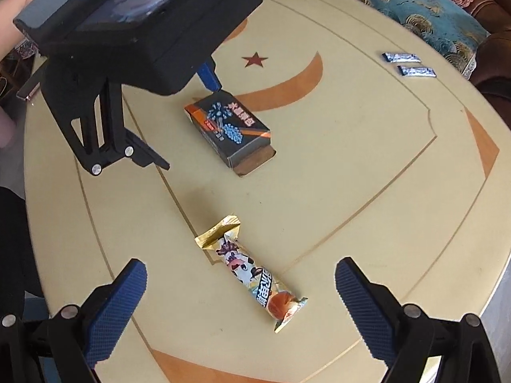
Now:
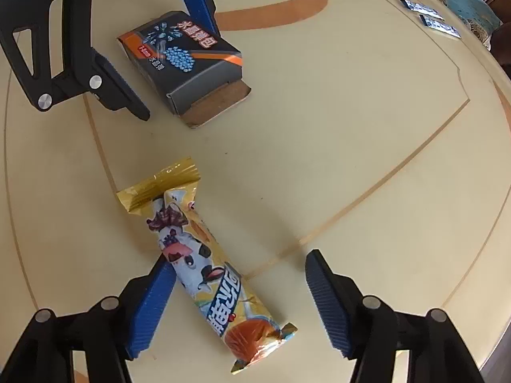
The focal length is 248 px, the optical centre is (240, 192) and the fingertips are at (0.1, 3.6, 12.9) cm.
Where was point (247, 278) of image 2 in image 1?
[276, 274]
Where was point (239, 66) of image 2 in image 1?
[269, 138]
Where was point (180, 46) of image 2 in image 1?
[232, 123]
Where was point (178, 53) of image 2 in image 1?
[231, 129]
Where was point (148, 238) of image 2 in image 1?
[215, 257]
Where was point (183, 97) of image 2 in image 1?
[236, 159]
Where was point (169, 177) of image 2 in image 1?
[225, 226]
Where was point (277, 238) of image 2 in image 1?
[294, 249]
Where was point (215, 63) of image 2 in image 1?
[255, 138]
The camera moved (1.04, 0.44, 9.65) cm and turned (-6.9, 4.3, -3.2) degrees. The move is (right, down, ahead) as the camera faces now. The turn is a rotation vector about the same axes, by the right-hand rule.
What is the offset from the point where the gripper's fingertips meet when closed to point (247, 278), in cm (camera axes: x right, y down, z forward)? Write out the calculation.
Same point in image 1: (276, 274)
Lens distortion: too large to triangulate
Estimated depth ≈ 12.1 cm
Right of the camera ≈ 0.4 cm
Down from the camera ≈ 4.4 cm
From the fingertips = (right, down, depth) - fingertips = (0.4, 4.4, 12.1) - (0.1, 3.6, 12.9) = (0.3, 0.8, -0.8) cm
Between the fingers? yes
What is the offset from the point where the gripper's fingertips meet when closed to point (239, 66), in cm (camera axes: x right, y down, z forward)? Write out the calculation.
Same point in image 1: (269, 138)
Lens distortion: too large to triangulate
Estimated depth ≈ 13.9 cm
Right of the camera ≈ -0.1 cm
Down from the camera ≈ -7.8 cm
From the fingertips = (right, down, depth) - fingertips = (-0.1, -7.8, 13.9) - (0.1, 3.6, 12.9) = (-0.2, -11.4, 1.0) cm
Between the fingers? no
